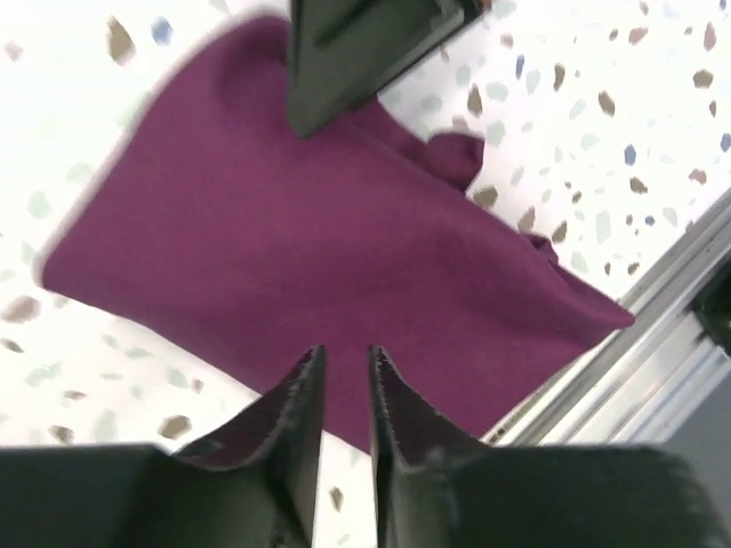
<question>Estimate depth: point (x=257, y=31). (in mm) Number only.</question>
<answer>230</answer>
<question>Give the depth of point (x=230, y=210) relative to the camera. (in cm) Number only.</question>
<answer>23.1</answer>
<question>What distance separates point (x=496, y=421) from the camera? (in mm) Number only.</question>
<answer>271</answer>
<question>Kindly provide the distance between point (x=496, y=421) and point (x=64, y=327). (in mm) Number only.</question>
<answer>269</answer>
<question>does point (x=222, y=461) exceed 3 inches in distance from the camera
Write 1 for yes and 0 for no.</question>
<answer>0</answer>
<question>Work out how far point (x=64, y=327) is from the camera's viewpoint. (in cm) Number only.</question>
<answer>26.7</answer>
